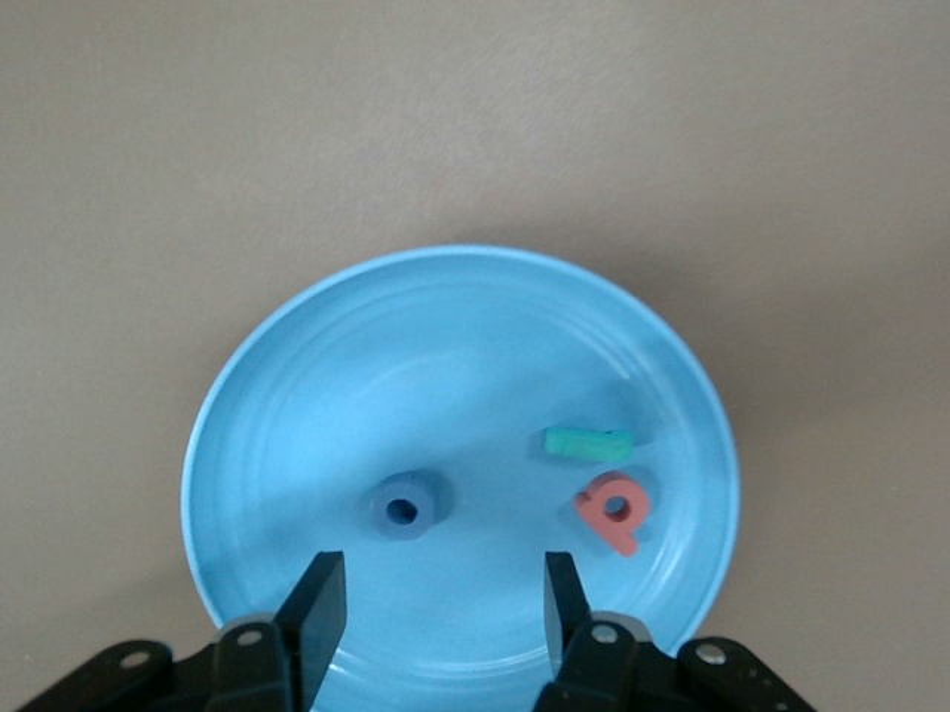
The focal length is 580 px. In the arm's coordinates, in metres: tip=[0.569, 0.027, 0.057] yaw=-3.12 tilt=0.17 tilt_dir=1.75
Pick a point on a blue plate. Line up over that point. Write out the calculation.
Blue plate: at (434, 359)
Going straight down, the gripper lands at: (448, 483)
Offset right in the picture ≈ -0.004 m
Offset up in the picture ≈ 0.049 m
Picture right, in the arm's axes = (cos(yaw), sin(yaw)) = (cos(-3.12), sin(-3.12)) = (-1.000, -0.022)
Picture up, in the arm's axes = (-sin(yaw), cos(yaw)) = (0.022, -1.000)
Move = offset right × picture right + offset up × picture up = -0.004 × (-1.000, -0.022) + 0.049 × (0.022, -1.000) = (0.005, -0.049) m
New position = tip + move = (0.569, 0.027) + (0.005, -0.049) = (0.574, -0.022) m
Length of the move = √(0.005² + (-0.049)²) = 0.049 m
Lined up before the move (within 0.02 m)? 0.049 ≥ 0.02, so no
